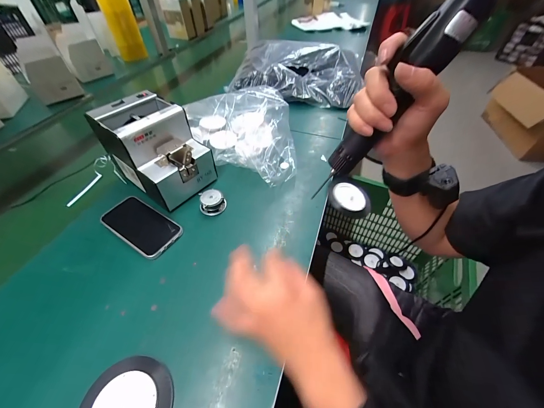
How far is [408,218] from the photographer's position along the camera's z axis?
1.323 ft

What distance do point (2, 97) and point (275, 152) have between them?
32.47 inches

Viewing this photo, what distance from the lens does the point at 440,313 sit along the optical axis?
434 millimetres

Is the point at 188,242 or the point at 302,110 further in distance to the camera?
the point at 302,110

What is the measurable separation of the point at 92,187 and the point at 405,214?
63.1cm

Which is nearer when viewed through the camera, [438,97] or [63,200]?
[438,97]

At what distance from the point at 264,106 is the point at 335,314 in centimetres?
47.8

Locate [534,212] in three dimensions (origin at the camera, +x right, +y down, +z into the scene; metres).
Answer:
(0.272, 0.009, 0.247)

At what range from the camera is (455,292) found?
75.2 cm

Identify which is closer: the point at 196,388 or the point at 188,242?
the point at 196,388

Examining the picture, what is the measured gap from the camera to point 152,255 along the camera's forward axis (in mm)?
389

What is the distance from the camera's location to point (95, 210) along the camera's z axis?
0.47m

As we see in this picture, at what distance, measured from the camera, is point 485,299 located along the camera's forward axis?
0.967ft

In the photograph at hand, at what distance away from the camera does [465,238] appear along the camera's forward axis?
0.34 m

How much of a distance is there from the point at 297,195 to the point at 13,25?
7.813ft

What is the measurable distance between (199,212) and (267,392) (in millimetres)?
302

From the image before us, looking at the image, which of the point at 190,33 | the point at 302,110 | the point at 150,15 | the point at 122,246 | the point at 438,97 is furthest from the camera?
the point at 190,33

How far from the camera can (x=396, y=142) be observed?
0.28 metres

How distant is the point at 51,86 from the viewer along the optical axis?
74.0cm

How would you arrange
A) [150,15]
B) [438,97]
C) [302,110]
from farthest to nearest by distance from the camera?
1. [150,15]
2. [302,110]
3. [438,97]

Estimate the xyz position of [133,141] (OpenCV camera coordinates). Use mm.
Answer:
(-227, -103, 390)

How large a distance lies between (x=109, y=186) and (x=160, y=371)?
392 millimetres

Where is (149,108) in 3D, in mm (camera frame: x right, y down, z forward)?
(-241, -189, 469)
